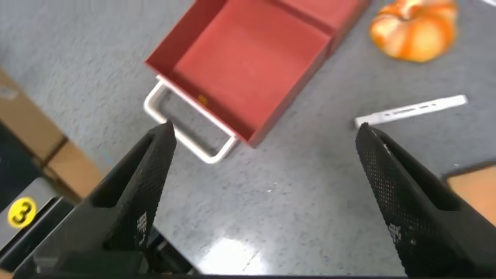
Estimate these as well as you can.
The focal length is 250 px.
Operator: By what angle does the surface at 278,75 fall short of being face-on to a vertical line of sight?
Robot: 5°
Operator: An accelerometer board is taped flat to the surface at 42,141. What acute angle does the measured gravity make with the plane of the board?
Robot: 77°
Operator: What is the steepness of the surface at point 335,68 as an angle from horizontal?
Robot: 0°
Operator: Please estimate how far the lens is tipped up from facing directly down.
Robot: 16°
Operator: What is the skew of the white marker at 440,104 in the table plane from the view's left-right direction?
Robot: 11°
